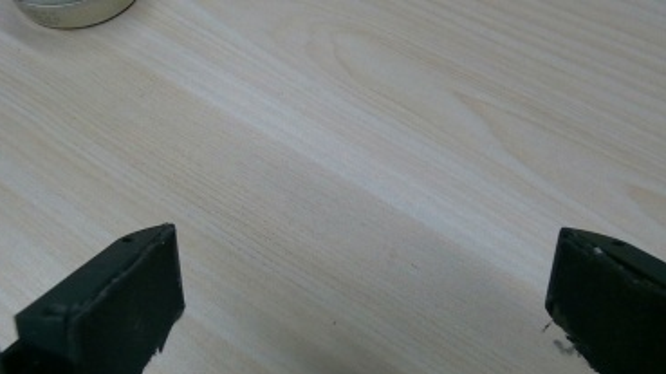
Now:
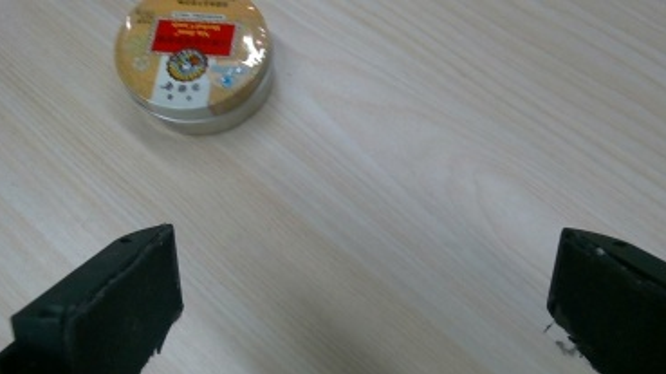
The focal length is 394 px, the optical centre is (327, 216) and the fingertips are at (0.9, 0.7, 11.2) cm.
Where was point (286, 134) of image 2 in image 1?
[159, 22]
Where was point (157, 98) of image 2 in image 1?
out of view
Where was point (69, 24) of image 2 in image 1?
out of view
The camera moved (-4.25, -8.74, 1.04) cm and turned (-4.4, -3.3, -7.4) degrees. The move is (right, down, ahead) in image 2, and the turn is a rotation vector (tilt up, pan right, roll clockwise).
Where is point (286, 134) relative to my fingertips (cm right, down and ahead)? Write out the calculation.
In image 1: (159, 22)
Lens distortion: small
With the camera's turn undone = (159, 22) rotated by (4.4, 3.3, 7.4) degrees = (207, -32)
Disparity in y = -32 - 134 = -166 px
Pixels from centre = -32 - 216 = -248 px
Depth = (focal length * move down - pixels from centre * move ahead) / disparity = (394 * (-8.74) - (-248) * 1.04) / (-166) = (-3443.56 - (-257.92)) / (-166) = -3185.64 / (-166) = 19.2 cm
Right of the camera = (x - centre x) * depth / focal length = (286 - 327) * 19.2 / 394 = -2.0 cm
Down from the camera = (y - centre y) * depth / focal length = (134 - 216) * 19.2 / 394 = -4.0 cm
From the fingertips = (right, down, depth) - fingertips = (-2.0, -4.0, 19.2) - (0.9, 0.7, 11.2) = (-2.9, -4.7, 8.0) cm
Would the fingertips close on that exact spot? no
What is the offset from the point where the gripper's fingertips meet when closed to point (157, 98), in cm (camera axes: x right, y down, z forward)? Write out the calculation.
In image 1: out of view, so can't triangulate
Depth ~ 16.9 cm
Right of the camera = (x - centre x) * depth / focal length = (157 - 327) * 16.9 / 394 = -7.3 cm
Down from the camera = (y - centre y) * depth / focal length = (98 - 216) * 16.9 / 394 = -5.1 cm
From the fingertips = (right, down, depth) - fingertips = (-7.3, -5.1, 16.9) - (0.9, 0.7, 11.2) = (-8.2, -5.8, 5.7) cm
Would the fingertips close on that exact spot? no
